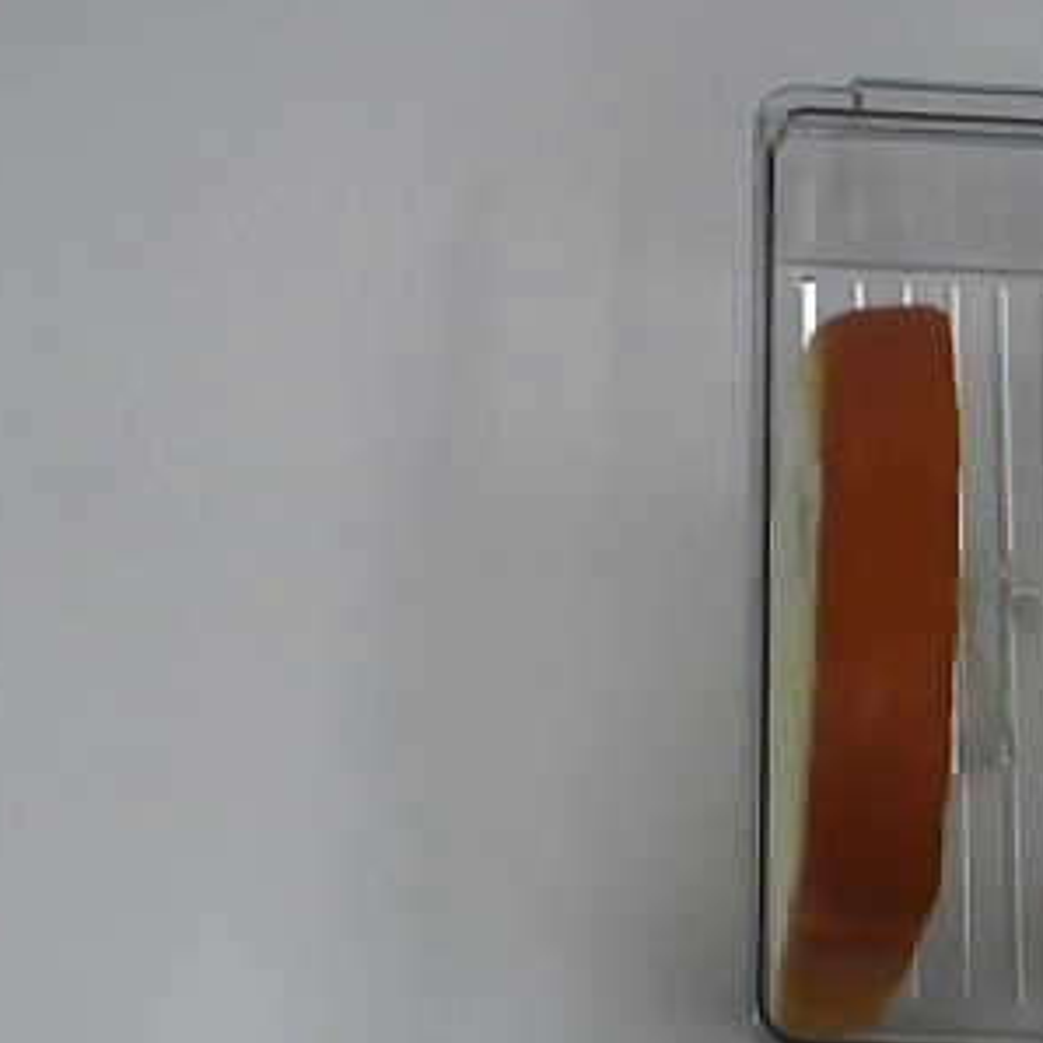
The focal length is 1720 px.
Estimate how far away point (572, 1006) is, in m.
0.35
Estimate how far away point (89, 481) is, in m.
0.37
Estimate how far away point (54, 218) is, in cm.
38.8
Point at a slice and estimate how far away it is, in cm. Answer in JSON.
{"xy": [873, 453], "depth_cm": 24.8}
